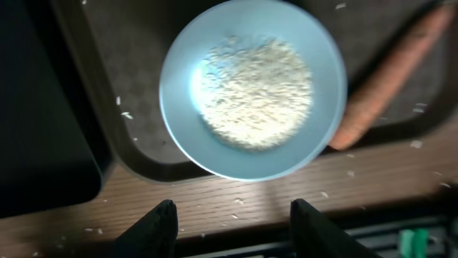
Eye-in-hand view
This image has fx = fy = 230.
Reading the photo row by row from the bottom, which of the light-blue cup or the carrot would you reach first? the carrot
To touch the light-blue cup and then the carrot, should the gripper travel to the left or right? right
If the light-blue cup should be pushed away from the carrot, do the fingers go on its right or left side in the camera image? right
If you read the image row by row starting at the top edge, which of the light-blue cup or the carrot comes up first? the light-blue cup
